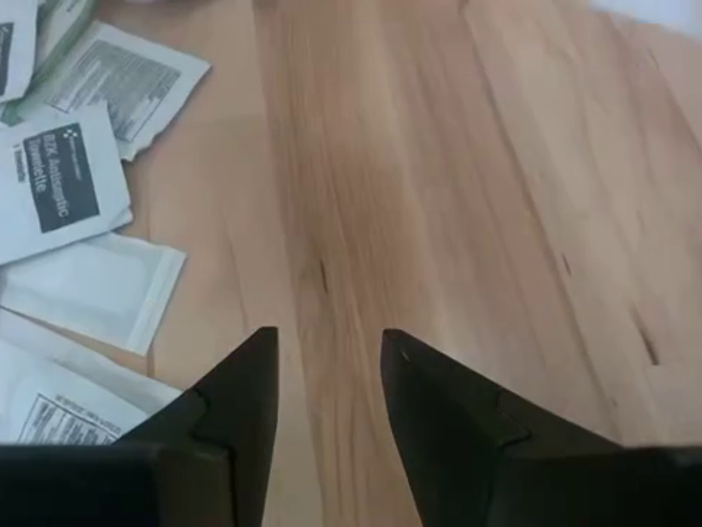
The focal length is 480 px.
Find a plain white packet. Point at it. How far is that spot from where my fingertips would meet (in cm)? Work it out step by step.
Where the fingertips would meet: at (337, 343), depth ≈ 10.9 cm
Plain white packet: at (95, 287), depth ≈ 14.8 cm
Ahead = object depth − fingertip depth = 14.8 − 10.9 = 3.9 cm
Right of the fingertips ≈ -7.2 cm
Down from the fingertips ≈ -1.1 cm
Straight-line distance = √(ahead² + right² + down²) = √(3.9² + (-7.2)² + (-1.1)²) = 8.3 cm
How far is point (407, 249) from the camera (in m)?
0.142
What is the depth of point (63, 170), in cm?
16.2
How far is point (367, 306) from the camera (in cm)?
13.7
